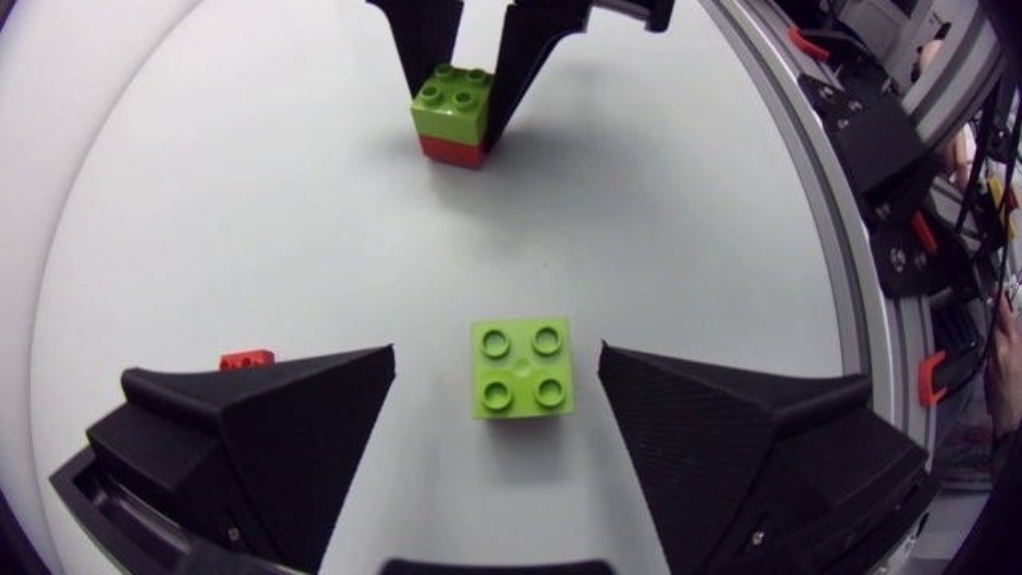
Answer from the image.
**If the image is covered over from the bottom upward, is the red duplo brick at <463, 154> hidden before the green brick at <519, 345>?**
no

**Sweeping your gaze down the frame from its upper edge, which would you notice first, the green brick at <519, 345> or the red duplo brick at <463, 154>?**
the red duplo brick

